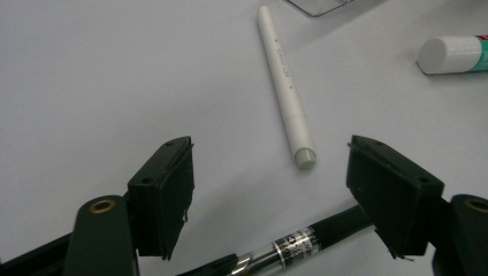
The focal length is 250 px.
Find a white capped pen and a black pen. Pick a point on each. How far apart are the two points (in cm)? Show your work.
White capped pen: at (287, 86), depth ≈ 15.9 cm
Black pen: at (311, 236), depth ≈ 11.2 cm
Difference across the image ≈ 7.7 cm
Depth difference = 15.9 − 11.2 = 4.7 cm
Straight-line distance = √(difference across the image² + depth difference²) = √(7.7² + 4.7²) = 9.0 cm
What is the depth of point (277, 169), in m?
0.140
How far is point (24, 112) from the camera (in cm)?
15.6
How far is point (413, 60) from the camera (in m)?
0.195
